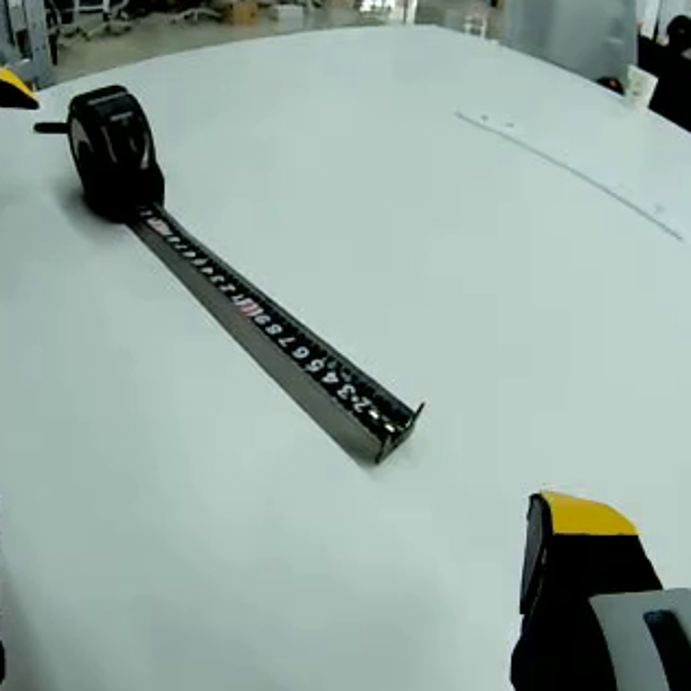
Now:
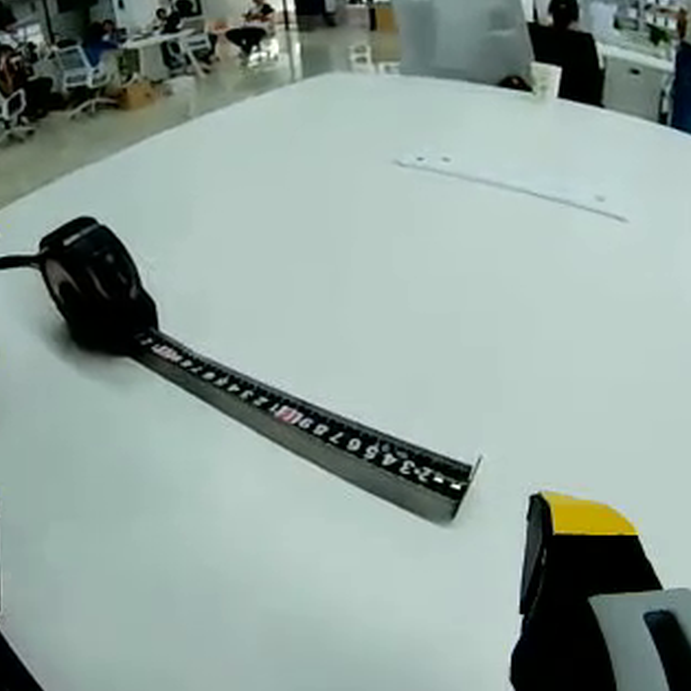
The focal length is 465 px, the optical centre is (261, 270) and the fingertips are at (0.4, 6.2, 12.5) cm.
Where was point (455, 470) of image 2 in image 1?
[395, 410]
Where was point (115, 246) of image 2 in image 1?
[134, 113]
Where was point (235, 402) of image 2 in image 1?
[205, 284]
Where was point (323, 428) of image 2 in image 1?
[277, 329]
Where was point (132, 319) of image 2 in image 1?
[139, 189]
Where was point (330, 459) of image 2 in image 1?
[272, 362]
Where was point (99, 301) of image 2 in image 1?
[109, 165]
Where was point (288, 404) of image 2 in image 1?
[252, 297]
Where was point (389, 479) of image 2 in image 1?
[323, 399]
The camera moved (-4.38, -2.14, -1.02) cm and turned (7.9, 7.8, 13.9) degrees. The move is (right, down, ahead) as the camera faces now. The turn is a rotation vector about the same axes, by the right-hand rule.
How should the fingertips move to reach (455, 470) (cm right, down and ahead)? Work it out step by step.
Match in image 1: (395, 410)
Lens distortion: too large to triangulate
Depth by eye ≈ 19.2 cm
Right of the camera ≈ 9.2 cm
Down from the camera ≈ 9.5 cm
Offset = (right, down, depth) - fingertips = (9.2, 9.5, 19.2) - (0.4, 6.2, 12.5) = (8.8, 3.3, 6.7) cm
Would the fingertips close on that exact spot? no
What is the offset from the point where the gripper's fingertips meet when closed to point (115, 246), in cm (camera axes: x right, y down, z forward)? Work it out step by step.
Match in image 1: (134, 113)
Lens distortion: small
Corrected for the turn = (134, 113) rotated by (-7.9, -7.8, -13.9) degrees = (41, 218)
Parallax in x = 41 - 115 = -74 px
Pixels from centre = 41 - 261 = -220 px
Depth = (focal length * move right - pixels from centre * move ahead) / parallax = (465 * (-4.38) - (-220) * (-1.02)) / (-74) = (-2036.7 - 224.4) / (-74) = -2261.1 / (-74) = 30.6 cm
Right of the camera ≈ -9.9 cm
Down from the camera ≈ -1.6 cm
Offset = (right, down, depth) - fingertips = (-9.9, -1.6, 30.6) - (0.4, 6.2, 12.5) = (-10.3, -7.8, 18.1) cm
Would the fingertips close on that exact spot? no
